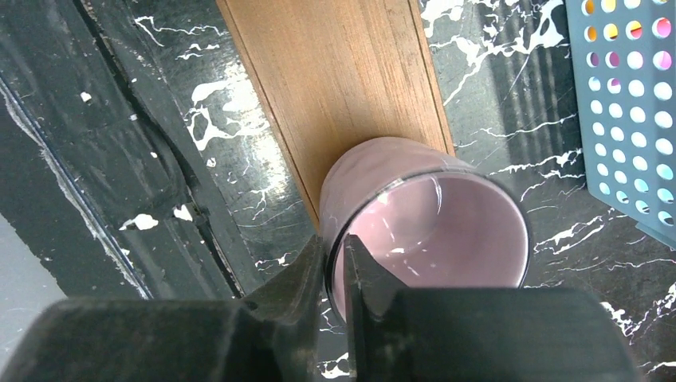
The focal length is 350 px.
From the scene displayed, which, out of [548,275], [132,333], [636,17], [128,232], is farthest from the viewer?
[548,275]

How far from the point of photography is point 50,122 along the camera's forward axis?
8.73 inches

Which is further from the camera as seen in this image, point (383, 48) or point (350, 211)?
point (383, 48)

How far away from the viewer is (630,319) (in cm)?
31.3

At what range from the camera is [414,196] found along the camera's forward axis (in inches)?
7.91

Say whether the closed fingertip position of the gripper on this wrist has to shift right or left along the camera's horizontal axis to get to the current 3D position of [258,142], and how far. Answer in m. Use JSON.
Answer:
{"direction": "left", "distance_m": 0.046}

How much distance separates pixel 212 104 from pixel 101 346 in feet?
0.704

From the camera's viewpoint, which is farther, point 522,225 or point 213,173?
point 213,173

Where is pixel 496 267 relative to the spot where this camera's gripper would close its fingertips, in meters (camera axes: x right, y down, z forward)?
(0.081, 0.016, 0.011)

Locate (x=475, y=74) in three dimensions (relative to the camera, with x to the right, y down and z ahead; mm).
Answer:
(90, -79, 227)

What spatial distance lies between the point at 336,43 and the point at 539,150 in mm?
166

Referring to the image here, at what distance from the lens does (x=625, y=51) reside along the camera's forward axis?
0.176 meters

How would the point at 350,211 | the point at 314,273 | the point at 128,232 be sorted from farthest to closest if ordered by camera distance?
the point at 128,232 → the point at 350,211 → the point at 314,273

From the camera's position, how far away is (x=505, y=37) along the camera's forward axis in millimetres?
220

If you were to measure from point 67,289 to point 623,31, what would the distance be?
1.300 ft

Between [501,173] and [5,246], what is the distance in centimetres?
36.4

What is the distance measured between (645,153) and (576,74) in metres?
0.066

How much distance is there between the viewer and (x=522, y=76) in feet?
0.750

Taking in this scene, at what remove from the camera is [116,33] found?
0.210 m

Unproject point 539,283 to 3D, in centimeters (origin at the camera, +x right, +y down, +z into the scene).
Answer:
(17.1, 7.6, 29.2)

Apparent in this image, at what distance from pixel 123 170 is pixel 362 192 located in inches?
7.42

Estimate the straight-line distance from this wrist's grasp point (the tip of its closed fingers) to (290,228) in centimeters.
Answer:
11.4

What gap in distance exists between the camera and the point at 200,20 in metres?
0.206

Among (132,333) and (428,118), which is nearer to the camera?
(132,333)

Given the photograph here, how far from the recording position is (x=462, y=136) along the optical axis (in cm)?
24.2

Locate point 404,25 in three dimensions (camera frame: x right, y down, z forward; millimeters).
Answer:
(36, -93, 189)

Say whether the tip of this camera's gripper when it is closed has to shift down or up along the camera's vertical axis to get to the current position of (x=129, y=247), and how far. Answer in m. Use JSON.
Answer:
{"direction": "down", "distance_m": 0.022}
